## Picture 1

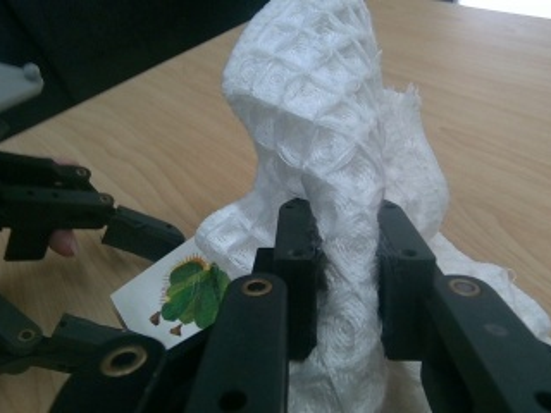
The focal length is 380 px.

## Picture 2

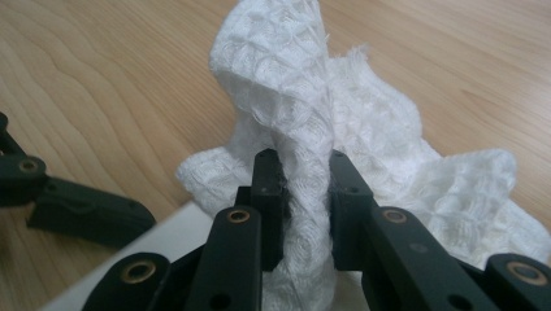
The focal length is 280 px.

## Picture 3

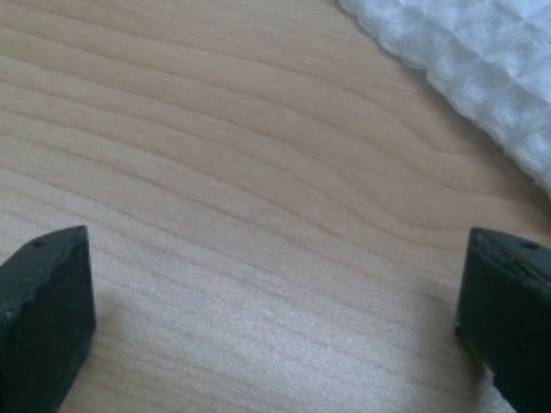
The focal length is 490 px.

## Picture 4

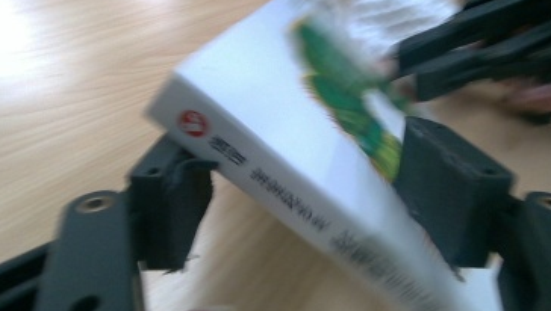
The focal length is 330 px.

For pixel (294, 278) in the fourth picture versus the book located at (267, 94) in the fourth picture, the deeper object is pixel (294, 278) in the fourth picture.
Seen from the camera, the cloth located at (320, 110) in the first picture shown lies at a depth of 90 mm.
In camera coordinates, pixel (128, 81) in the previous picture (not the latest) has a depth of 135 mm.
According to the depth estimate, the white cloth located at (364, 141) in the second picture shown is 125 mm from the camera.
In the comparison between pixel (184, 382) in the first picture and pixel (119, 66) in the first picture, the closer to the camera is pixel (184, 382) in the first picture.
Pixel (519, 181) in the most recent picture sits 210 mm from the camera.
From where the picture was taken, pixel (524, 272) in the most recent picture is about 62 mm away.
